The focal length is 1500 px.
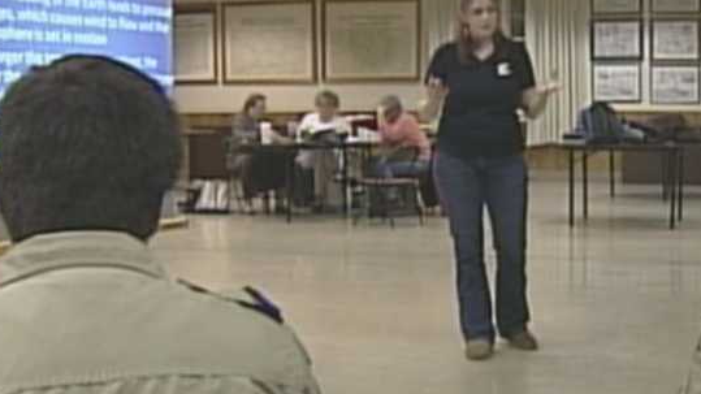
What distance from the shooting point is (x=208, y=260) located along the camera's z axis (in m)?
9.77

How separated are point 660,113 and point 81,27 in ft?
37.6

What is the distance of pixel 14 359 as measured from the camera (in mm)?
1426

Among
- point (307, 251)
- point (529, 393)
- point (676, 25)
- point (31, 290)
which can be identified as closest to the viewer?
point (31, 290)

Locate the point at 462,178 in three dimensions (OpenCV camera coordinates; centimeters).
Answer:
(43, -7, 577)

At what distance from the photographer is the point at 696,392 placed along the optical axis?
4.72ft

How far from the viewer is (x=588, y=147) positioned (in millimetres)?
12837

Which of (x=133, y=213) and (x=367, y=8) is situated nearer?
(x=133, y=213)

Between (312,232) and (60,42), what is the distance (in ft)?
14.4

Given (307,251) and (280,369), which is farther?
(307,251)

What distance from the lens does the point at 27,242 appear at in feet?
5.09

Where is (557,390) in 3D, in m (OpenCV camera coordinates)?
(0.73, 0.69, 5.26)

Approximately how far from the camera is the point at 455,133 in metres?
5.78

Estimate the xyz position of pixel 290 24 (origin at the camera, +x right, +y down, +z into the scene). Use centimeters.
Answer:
(-76, -222, 1954)

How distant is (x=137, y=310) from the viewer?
4.89 feet

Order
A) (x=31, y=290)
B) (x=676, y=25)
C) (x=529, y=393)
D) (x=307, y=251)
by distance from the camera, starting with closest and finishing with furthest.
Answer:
(x=31, y=290)
(x=529, y=393)
(x=307, y=251)
(x=676, y=25)

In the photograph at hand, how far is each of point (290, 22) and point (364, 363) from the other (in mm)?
13956

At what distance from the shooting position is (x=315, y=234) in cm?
1138

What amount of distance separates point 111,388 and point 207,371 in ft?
0.32

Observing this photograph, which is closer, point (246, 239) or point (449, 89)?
point (449, 89)

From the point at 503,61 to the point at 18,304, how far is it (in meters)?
4.47

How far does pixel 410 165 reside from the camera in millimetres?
12735

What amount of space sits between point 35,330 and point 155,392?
0.42 feet
